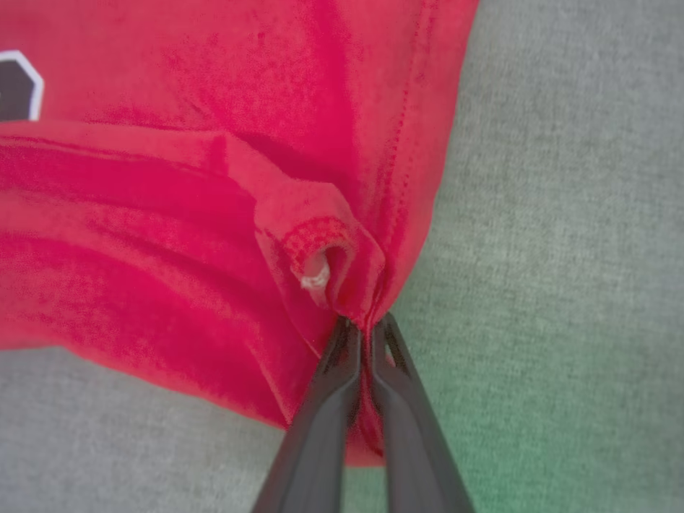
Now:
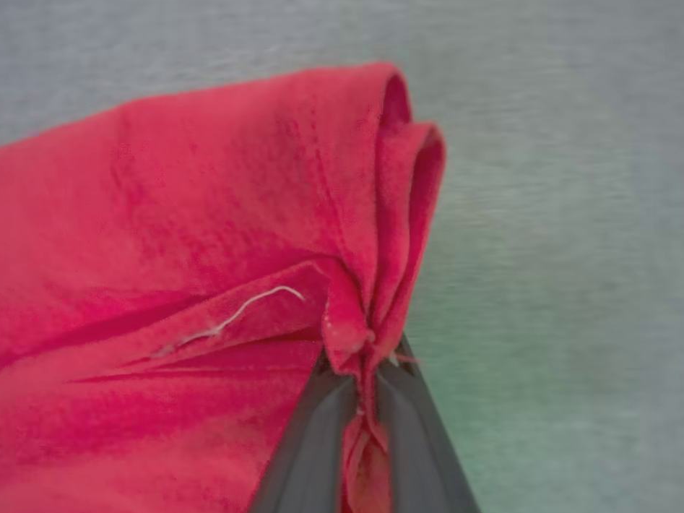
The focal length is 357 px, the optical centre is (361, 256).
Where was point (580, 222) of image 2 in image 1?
out of view
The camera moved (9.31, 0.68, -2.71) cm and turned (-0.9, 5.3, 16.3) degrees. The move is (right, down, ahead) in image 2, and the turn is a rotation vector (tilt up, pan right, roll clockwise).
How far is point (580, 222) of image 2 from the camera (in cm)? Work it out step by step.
In image 1: out of view, so can't triangulate
Depth ≈ 14.7 cm
